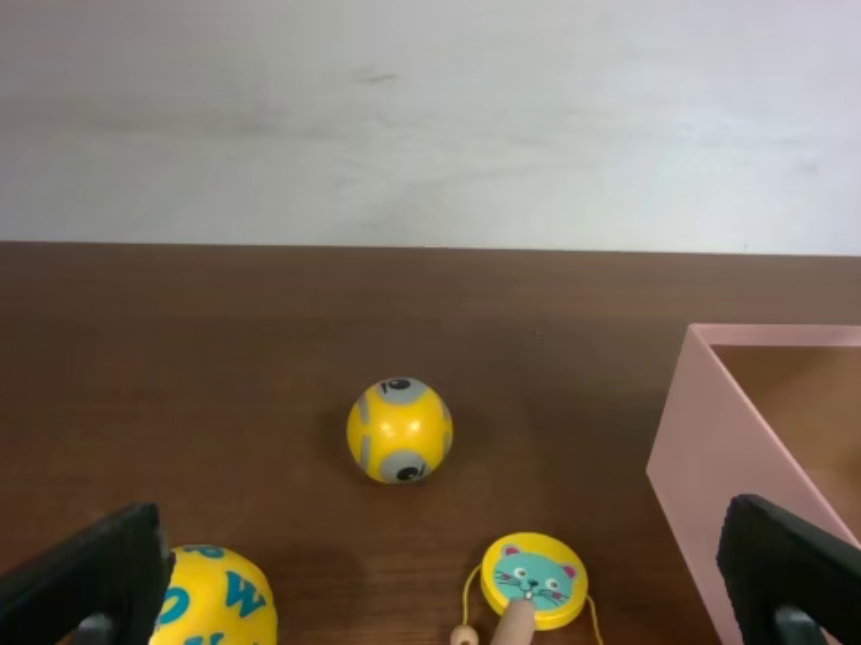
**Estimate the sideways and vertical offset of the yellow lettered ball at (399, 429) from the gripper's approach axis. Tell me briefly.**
Move the gripper 26 mm left and 111 mm down.

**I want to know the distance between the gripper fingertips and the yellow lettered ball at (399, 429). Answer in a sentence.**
The distance from the fingertips to the yellow lettered ball at (399, 429) is 212 mm.

